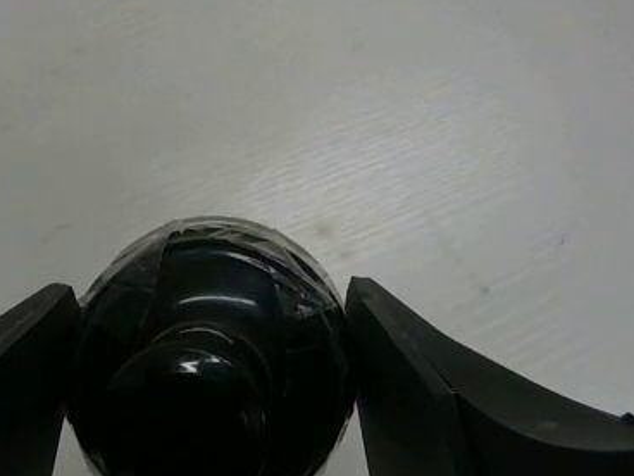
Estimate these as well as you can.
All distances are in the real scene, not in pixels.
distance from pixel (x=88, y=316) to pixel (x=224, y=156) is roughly 6.4 inches
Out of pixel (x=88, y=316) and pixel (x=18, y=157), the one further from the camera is pixel (x=18, y=157).
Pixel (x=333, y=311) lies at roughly 5.0 inches from the camera.
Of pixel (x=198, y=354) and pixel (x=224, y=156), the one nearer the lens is pixel (x=198, y=354).
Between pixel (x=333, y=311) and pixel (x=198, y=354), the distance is 1.4 inches.
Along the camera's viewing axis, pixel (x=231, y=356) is 4.1 inches out.
